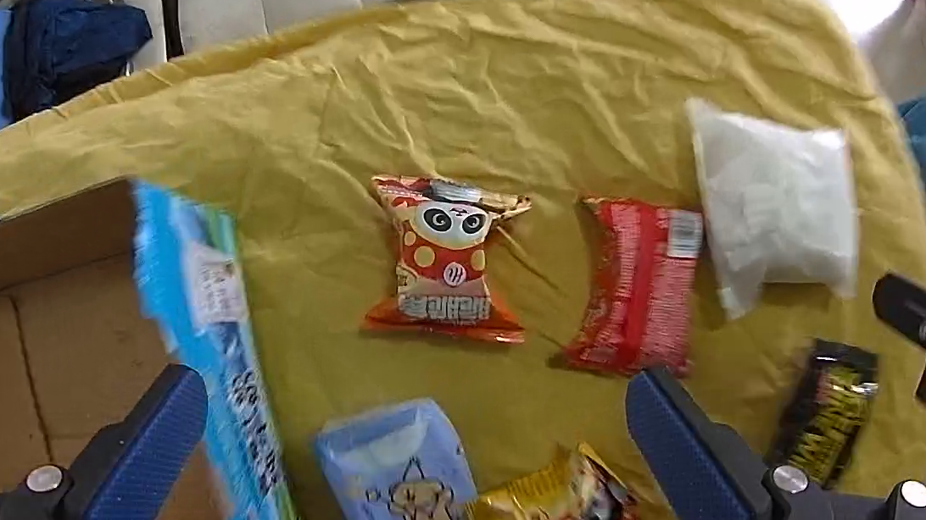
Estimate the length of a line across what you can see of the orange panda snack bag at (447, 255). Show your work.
Physical size ≈ 7.8 cm
Endpoints: (443, 333), (452, 183)
Size in the image = √((452 - 443)² + (333 - 183)²) = 150 px
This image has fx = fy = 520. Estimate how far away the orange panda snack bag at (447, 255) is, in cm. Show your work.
Distance from the camera = focal length × physical size / size in the image = 520 × 7.8 / 150 = 27.0 cm
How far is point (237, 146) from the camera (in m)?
0.298
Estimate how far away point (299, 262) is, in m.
0.297
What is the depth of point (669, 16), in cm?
30.2
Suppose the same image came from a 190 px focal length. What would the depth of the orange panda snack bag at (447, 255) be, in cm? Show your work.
Distance from the camera = focal length × physical size / size in the image = 190 × 7.8 / 150 = 9.9 cm
